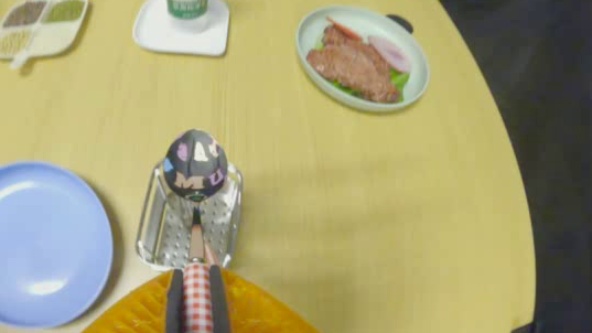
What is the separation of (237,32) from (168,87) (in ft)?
0.495

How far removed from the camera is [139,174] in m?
0.373

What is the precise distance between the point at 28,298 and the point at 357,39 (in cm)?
56.1

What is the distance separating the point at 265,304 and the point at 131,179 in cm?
30.5

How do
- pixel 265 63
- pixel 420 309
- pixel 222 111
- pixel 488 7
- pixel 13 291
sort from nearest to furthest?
pixel 13 291
pixel 420 309
pixel 222 111
pixel 265 63
pixel 488 7

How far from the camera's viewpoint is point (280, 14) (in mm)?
524

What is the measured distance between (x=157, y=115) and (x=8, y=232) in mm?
242

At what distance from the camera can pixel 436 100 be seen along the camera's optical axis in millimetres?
499

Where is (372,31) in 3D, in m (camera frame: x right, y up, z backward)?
(0.133, 0.240, -0.536)

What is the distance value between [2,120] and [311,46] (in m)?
0.448

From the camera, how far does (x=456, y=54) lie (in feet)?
1.847

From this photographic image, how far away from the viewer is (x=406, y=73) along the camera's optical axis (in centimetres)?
48.3

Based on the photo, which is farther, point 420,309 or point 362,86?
point 362,86

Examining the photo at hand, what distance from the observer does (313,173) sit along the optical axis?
41.2 cm

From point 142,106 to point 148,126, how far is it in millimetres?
34

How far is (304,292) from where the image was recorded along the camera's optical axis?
35.3 centimetres

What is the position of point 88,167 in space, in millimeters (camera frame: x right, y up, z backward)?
(-233, -5, -362)

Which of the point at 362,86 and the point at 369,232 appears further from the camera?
the point at 362,86

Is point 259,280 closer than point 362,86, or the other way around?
point 259,280

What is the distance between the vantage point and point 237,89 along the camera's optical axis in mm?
445

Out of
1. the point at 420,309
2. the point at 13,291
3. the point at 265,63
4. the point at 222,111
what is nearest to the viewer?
the point at 13,291

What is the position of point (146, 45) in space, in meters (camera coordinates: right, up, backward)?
(-0.202, 0.193, -0.443)

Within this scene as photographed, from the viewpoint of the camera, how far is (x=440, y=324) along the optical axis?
359 millimetres
